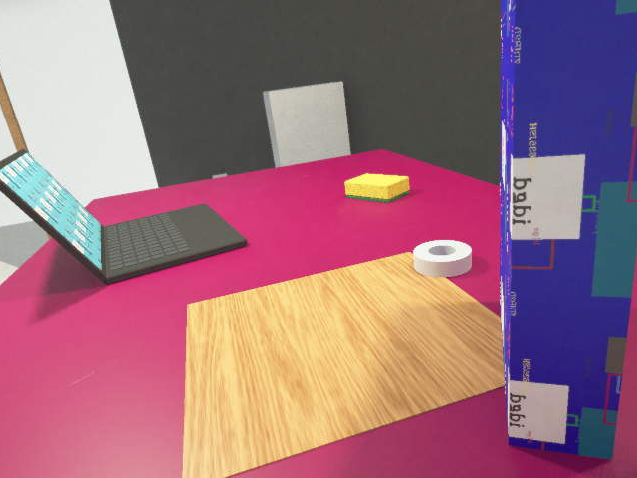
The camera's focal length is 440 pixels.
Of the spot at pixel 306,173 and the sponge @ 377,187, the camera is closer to the sponge @ 377,187.
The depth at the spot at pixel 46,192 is 68.3 centimeters.
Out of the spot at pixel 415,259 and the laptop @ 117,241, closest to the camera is the spot at pixel 415,259.
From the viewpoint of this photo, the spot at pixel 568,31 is 18.7 centimeters away.
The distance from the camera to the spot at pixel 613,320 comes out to 22.4 centimeters.
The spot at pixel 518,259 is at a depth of 22.9 centimeters.
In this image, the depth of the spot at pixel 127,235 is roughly 78.7 centimeters.
